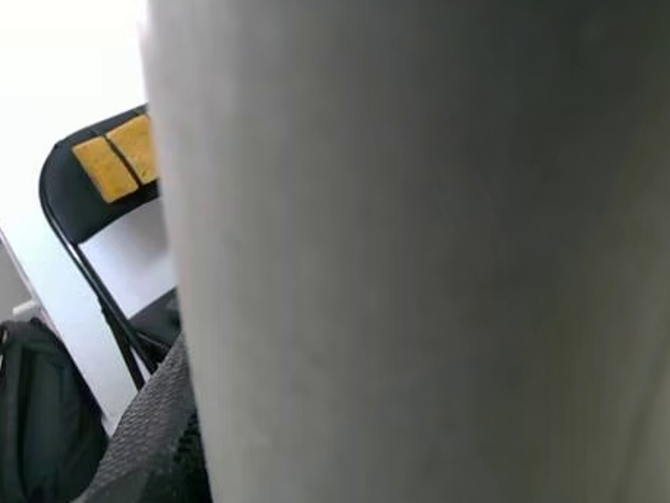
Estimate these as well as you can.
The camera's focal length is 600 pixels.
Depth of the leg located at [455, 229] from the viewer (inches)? approx. 1.7in
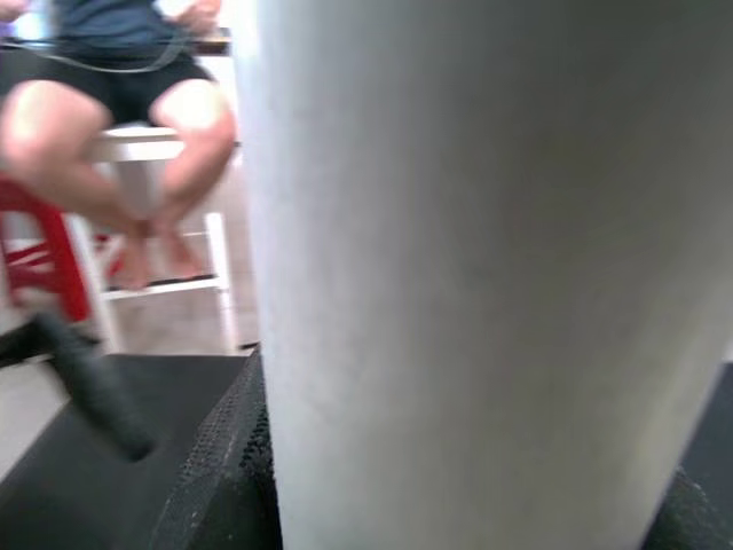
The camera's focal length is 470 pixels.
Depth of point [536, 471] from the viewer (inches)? approx. 2.2in
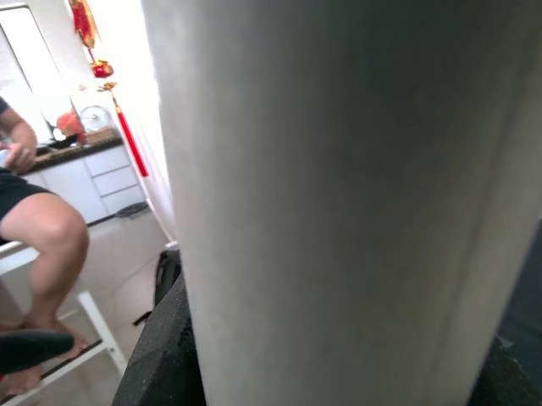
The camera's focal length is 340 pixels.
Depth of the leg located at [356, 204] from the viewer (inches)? approx. 1.7in
